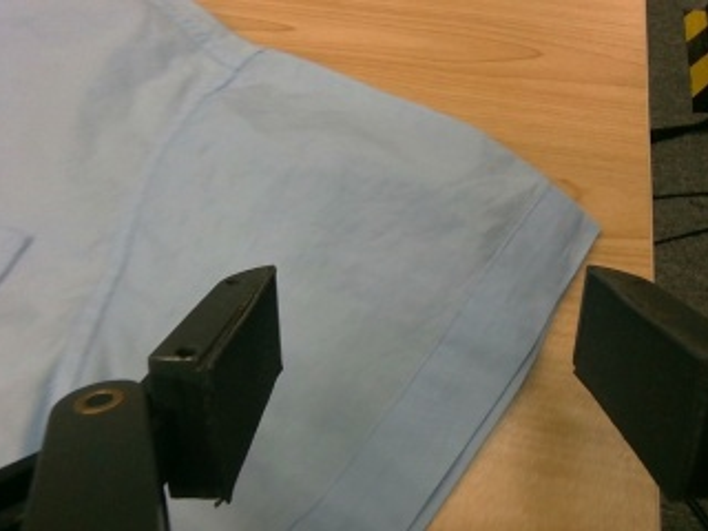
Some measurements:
Query: closer one? pixel (x=408, y=425) / pixel (x=107, y=87)
Result: pixel (x=408, y=425)
Query: Distance of the sleeve hem at pixel (x=496, y=332) relative to pixel (x=29, y=377)? (Unit: mm)
Result: 122 millimetres
Query: Could you estimate how far the sleeve hem at pixel (x=496, y=332) is from the camera? (Unit: mm)
Result: 122 millimetres
Query: From where the camera is, is pixel (x=428, y=501) the more distant one compared to pixel (x=29, y=377)?
Result: no
Query: Give me the depth of pixel (x=14, y=60). (Unit: mm)
Result: 196 millimetres
Query: How much distance separates the camera from pixel (x=423, y=412)? (Unit: mm)
Result: 115 millimetres
Query: What's the range from the camera to pixel (x=540, y=386)? (Unit: mm)
Result: 115 millimetres
